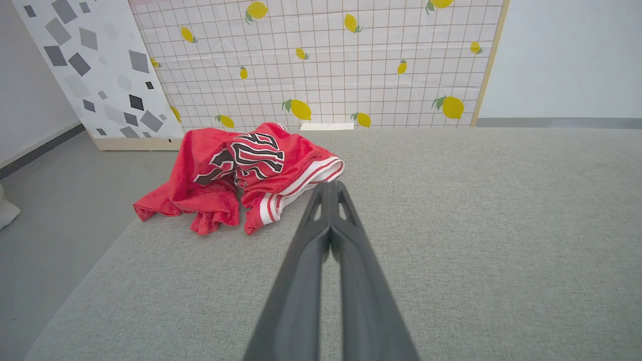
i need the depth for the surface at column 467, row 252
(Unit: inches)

It's 9.5 inches away.

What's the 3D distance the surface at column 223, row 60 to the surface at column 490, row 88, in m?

About 1.086 metres apart.

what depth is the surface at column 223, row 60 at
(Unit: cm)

Estimated at 90.6 centimetres.

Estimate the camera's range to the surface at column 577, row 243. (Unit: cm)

About 23.8 centimetres from the camera.

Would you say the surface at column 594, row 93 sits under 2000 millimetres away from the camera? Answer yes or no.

yes

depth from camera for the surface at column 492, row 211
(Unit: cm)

Looks like 28.0 centimetres.

